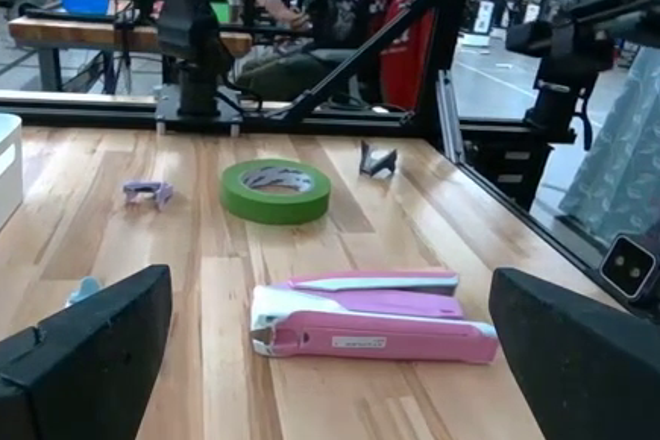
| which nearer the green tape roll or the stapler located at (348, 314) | The stapler |
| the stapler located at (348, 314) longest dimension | 153 mm |
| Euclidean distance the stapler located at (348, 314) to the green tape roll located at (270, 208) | 196 mm |
